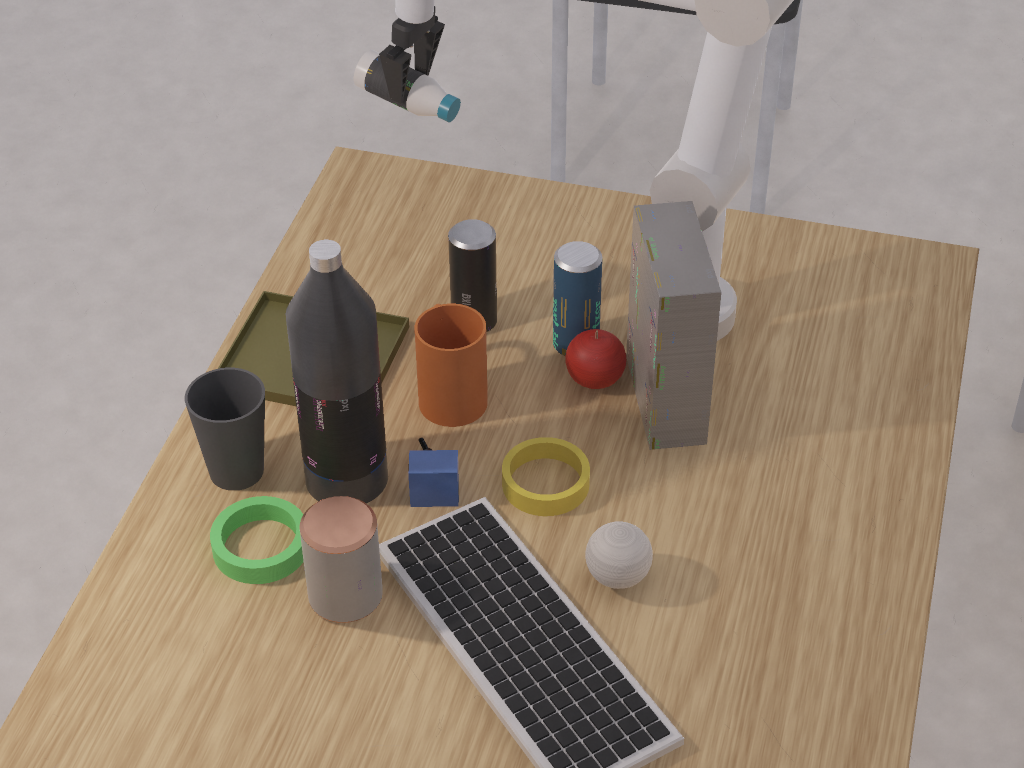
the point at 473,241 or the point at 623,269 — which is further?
the point at 623,269

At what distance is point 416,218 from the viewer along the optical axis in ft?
7.47

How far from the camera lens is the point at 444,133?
11.957 feet

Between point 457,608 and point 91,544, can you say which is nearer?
point 457,608

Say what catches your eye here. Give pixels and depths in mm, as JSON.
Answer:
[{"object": "can", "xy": [474, 268], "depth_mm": 2045}]

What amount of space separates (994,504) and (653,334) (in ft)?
3.98

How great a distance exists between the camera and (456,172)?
2346 millimetres

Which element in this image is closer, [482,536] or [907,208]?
[482,536]

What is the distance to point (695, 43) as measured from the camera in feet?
12.72

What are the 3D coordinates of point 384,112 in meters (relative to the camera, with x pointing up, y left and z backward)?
(0.546, 0.256, -3.698)

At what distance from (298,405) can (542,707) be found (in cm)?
39.6

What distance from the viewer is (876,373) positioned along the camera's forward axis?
206.8 cm

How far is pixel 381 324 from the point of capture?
2129mm

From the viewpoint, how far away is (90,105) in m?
3.72

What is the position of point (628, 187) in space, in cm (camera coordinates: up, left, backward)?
(37.5, -22.2, -351.3)

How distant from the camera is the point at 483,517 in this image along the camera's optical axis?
189.2 cm

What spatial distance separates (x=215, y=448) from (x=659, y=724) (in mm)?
540

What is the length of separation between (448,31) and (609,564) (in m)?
2.32
